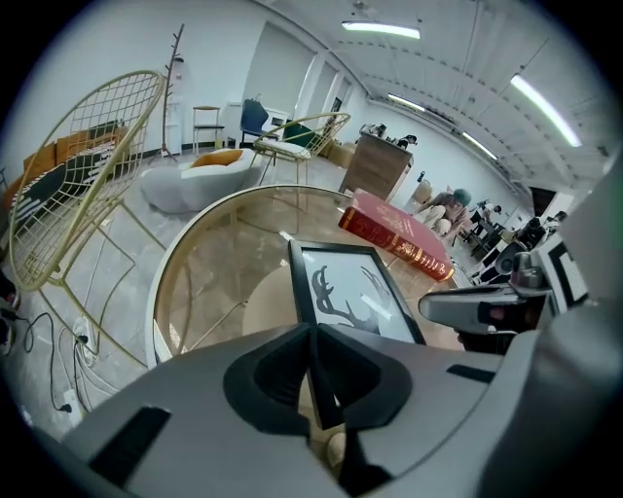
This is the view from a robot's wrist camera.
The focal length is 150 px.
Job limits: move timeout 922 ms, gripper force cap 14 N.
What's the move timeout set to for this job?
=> The move timeout is 922 ms.
is pixel [398, 326] nearer to camera compared to pixel [215, 163]
Write 1 for yes and 0 for no.
=> 1
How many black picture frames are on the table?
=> There is one black picture frame on the table.
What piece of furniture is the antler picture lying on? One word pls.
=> Table
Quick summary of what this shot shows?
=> A gripper is reaching over a round glass table holding a thick red book and a framed antler picture, in a bright room with wire chairs and people working in the background.
Work out how far the book seen at [395, 232] is from the camera's viewpoint. Report lengths in mm.
=> That's 253 mm.
